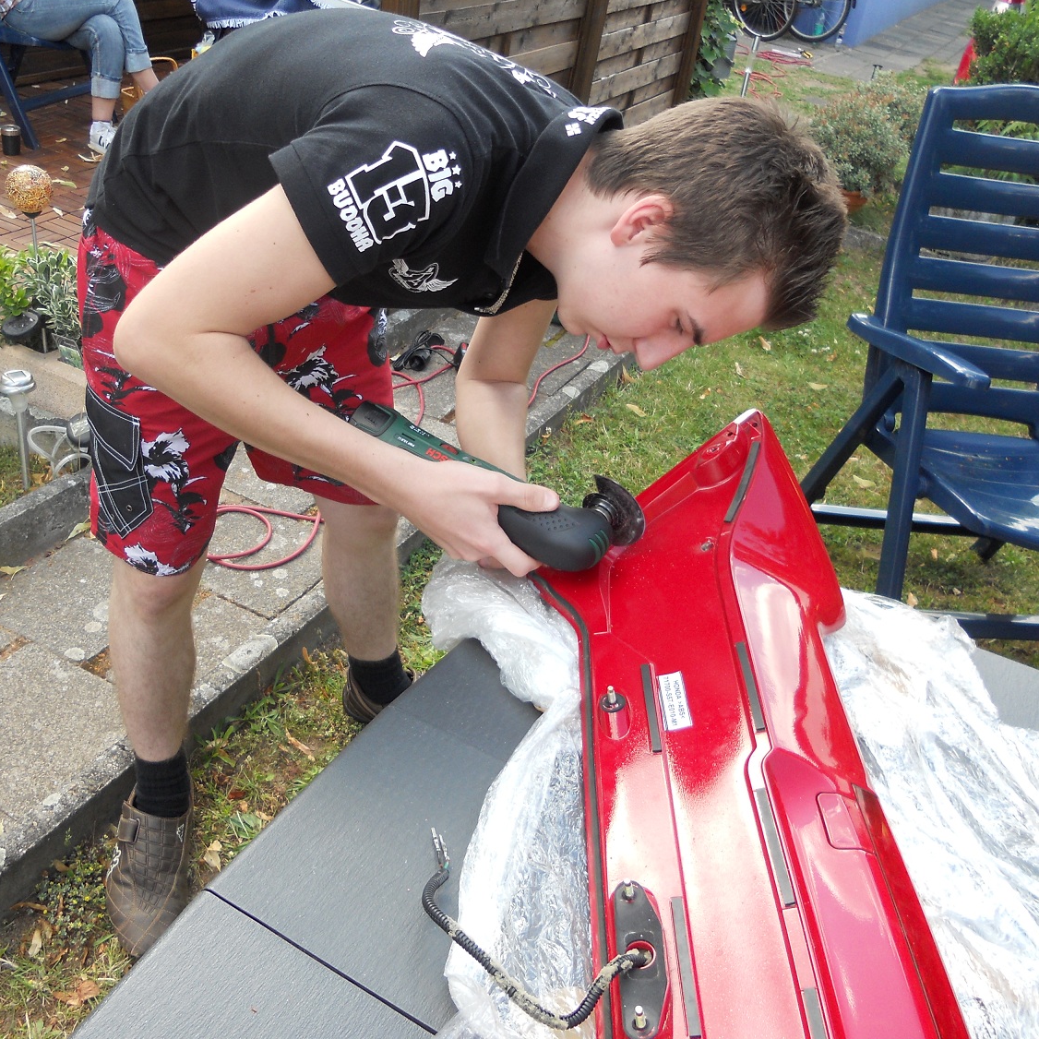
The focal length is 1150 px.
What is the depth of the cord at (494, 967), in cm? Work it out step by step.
Opposite edges: (431, 837), (652, 962)
Real span ≈ 19.5 cm
Span in pixels = √((652 - 431)² + (962 - 837)²) = 254 px
Distance from the camera = focal length × real span / span in pixels = 1150 × 19.5 / 254 = 88.3 cm
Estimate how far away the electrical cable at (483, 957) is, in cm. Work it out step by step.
Opposite edges: (431, 836), (652, 961)
Real span ≈ 19.5 cm
Span in pixels = √((652 - 431)² + (961 - 836)²) = 254 px
Distance from the camera = focal length × real span / span in pixels = 1150 × 19.5 / 254 = 88.3 cm
